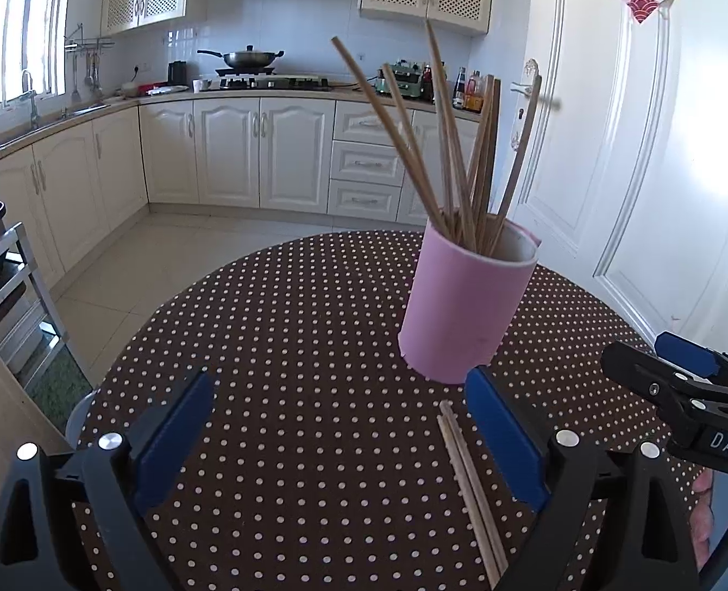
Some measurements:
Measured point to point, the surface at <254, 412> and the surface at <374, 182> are 1.7 m apart.
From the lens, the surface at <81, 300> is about 1.1 m away.
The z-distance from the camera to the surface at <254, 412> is 0.2 m.
